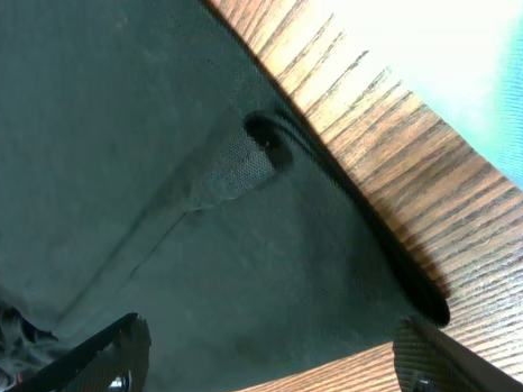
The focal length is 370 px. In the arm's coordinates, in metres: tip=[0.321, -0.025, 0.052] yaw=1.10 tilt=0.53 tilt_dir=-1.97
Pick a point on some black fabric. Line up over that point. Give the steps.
Black fabric: at (140, 192)
Spot straight below the gripper: (351, 230)
Offset right in the picture ≈ -0.124 m
Offset up in the picture ≈ -0.015 m (measured in the arm's xy plane; from this camera angle, the point appears above the landing spot)
Picture right, in the arm's axes = (cos(yaw), sin(yaw)) = (cos(1.10), sin(1.10)) = (0.454, 0.891)
Picture up, in the arm's axes = (-sin(yaw), cos(yaw)) = (-0.891, 0.454)
Move = offset right × picture right + offset up × picture up = -0.124 × (0.454, 0.891) + (-0.015) × (-0.891, 0.454) = (-0.043, -0.117) m
New position = tip + move = (0.321, -0.025) + (-0.043, -0.117) = (0.278, -0.142) m
Length of the move = √((-0.043)² + (-0.117)²) = 0.125 m
Already lined up (within 0.02 m)? 0.125 ≥ 0.02, so no
